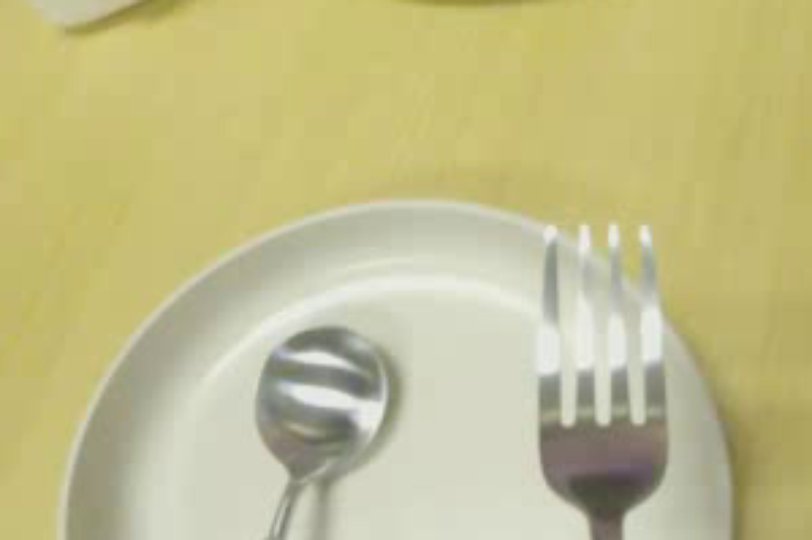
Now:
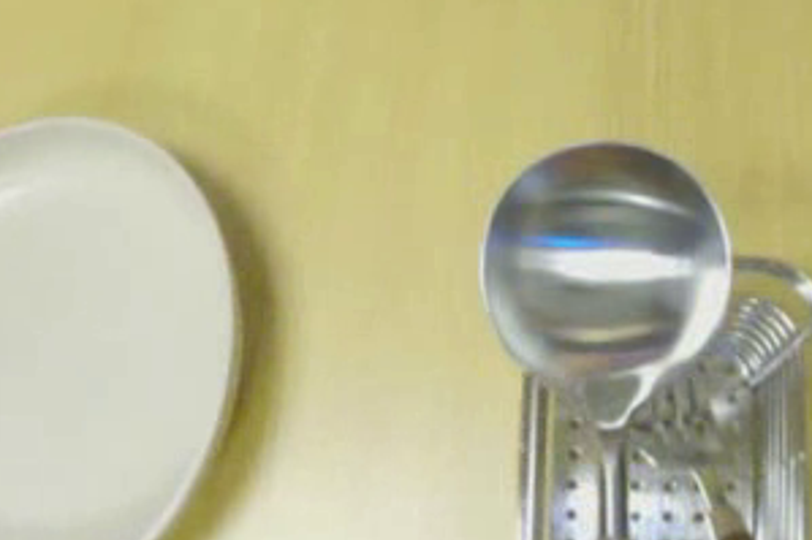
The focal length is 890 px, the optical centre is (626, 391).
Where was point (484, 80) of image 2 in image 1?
out of view
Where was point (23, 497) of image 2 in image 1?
out of view
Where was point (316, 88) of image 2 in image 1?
[774, 219]
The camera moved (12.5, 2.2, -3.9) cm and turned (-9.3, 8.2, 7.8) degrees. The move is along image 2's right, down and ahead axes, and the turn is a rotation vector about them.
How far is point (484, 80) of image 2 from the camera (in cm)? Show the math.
Same point in image 1: out of view, so can't triangulate
Estimated depth ≈ 33.9 cm
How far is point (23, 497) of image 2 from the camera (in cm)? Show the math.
Same point in image 1: out of view, so can't triangulate
Estimated depth ≈ 28.4 cm
